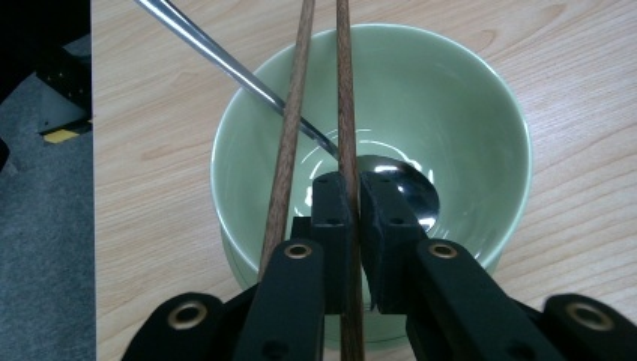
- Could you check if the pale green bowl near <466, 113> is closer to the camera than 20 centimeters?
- Yes.
